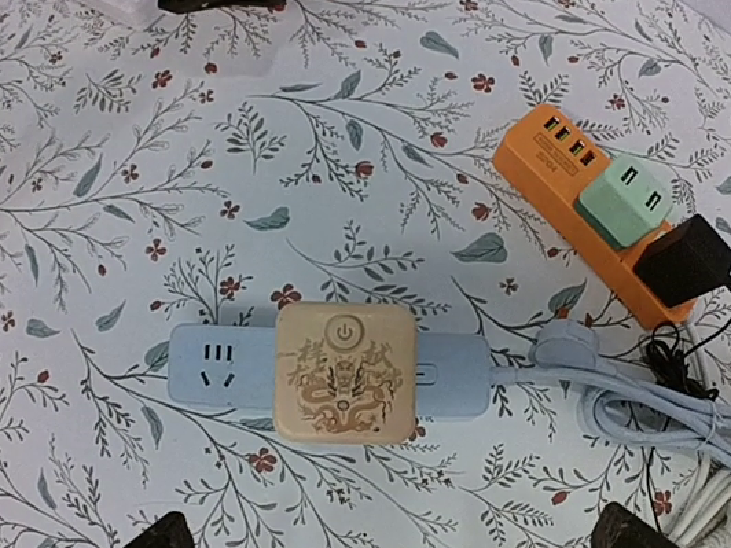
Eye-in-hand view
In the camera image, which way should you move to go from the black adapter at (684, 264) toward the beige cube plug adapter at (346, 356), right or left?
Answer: left
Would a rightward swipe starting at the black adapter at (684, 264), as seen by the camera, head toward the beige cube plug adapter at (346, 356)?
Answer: no
